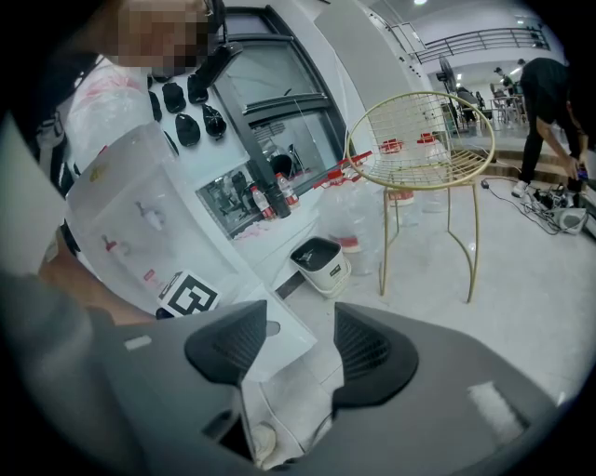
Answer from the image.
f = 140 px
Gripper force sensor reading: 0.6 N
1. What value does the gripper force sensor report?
0.6 N
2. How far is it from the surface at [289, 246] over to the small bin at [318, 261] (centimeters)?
17.5 cm
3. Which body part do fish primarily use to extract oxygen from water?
Their gills
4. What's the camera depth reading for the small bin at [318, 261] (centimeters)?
69.8 cm
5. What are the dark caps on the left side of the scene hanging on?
The dark caps are hanging on a white wall.
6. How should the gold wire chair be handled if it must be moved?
Grip its frame firmly and lift
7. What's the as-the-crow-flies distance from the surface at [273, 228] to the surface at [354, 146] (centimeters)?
112.6 cm
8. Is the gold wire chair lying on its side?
No, the chair is standing upright.
